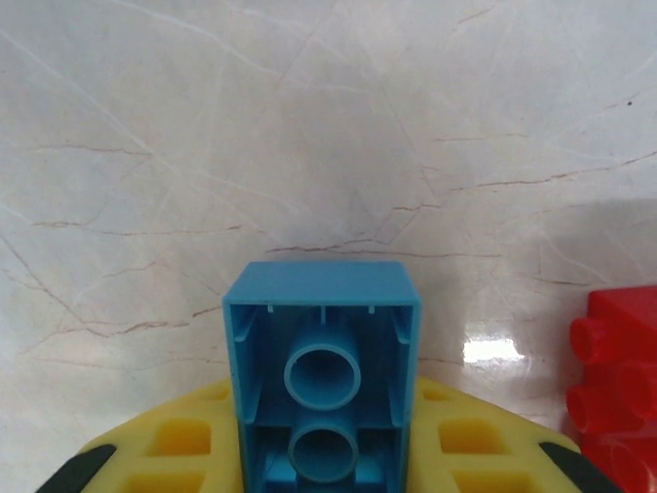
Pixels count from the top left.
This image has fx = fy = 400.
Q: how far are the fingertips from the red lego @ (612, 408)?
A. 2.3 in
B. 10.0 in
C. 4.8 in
A
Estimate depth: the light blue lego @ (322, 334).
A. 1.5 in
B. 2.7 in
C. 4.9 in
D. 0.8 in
B
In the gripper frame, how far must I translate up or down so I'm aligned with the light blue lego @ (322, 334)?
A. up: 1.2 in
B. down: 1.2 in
A
